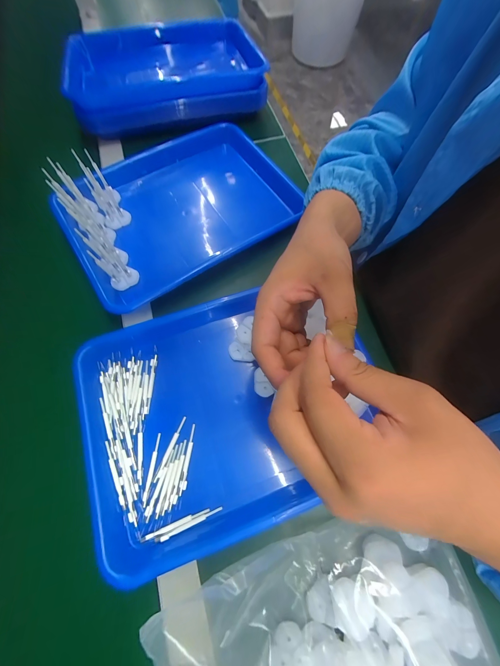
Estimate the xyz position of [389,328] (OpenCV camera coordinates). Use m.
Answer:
(0.161, -0.005, 0.288)

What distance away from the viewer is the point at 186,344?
1.068 ft

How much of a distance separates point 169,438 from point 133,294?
19.4cm

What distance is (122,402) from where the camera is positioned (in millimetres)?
291

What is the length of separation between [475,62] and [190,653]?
45.8 centimetres

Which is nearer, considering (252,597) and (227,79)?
(252,597)

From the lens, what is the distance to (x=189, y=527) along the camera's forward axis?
0.831ft

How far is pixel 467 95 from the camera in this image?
193mm

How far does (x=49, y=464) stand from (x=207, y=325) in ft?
2.296

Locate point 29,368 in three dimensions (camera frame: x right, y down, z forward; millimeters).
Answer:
(-571, 92, 646)

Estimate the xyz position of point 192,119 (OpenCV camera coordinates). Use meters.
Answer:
(-0.104, -0.386, 0.449)

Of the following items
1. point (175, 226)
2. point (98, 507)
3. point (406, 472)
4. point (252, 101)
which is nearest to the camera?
point (406, 472)

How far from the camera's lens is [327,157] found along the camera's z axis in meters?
0.273

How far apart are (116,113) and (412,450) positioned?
597mm

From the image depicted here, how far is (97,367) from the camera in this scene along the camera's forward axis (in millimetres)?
303

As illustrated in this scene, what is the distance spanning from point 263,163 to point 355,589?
55.1 cm

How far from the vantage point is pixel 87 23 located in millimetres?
643

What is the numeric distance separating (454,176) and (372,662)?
410mm

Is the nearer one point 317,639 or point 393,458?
point 393,458

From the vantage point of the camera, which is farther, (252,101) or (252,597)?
(252,101)

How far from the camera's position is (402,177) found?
26.1 centimetres

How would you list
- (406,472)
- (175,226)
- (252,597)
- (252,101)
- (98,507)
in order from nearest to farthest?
(406,472) < (252,597) < (98,507) < (175,226) < (252,101)

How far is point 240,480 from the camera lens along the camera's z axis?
0.276 meters
